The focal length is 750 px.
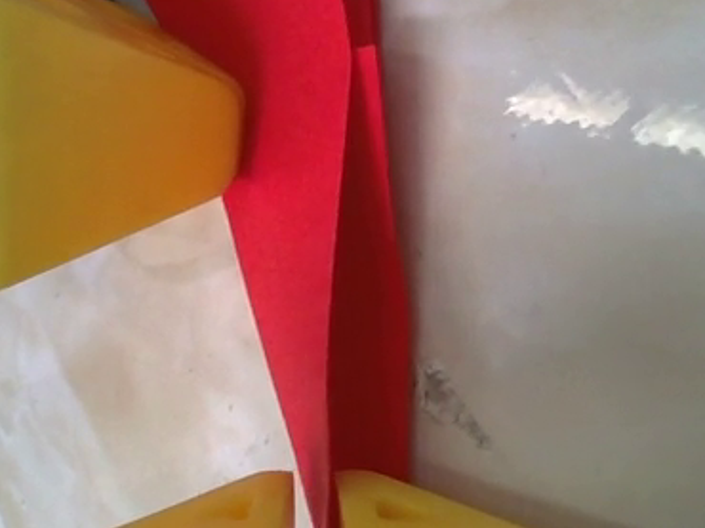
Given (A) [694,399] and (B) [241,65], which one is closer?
(A) [694,399]

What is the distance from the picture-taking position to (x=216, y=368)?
11.7cm

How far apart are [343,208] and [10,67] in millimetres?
41

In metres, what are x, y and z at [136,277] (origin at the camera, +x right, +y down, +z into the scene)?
(-0.038, 0.002, 0.131)

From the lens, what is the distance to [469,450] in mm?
88

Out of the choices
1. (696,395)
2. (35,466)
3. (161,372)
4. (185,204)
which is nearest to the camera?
(696,395)

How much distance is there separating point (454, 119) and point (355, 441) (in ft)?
0.135

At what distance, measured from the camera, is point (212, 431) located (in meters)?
0.119

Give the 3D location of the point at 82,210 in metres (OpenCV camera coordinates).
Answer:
(-0.030, -0.006, 0.082)

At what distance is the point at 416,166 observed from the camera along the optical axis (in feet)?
0.293

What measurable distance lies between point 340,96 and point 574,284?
0.117 ft

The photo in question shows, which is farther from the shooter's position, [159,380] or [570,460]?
[159,380]

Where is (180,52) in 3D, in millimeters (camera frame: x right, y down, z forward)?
(-22, -28, 95)

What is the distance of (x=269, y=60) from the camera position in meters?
0.098

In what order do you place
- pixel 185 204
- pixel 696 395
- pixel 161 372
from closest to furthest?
pixel 696 395, pixel 185 204, pixel 161 372

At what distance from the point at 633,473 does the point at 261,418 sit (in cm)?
5.4

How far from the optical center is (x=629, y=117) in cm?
7.2

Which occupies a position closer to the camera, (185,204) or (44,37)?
(44,37)

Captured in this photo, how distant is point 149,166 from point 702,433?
65mm

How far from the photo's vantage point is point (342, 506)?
81 millimetres

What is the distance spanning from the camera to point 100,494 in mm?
145

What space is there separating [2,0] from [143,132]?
22mm

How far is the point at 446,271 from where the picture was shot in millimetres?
88
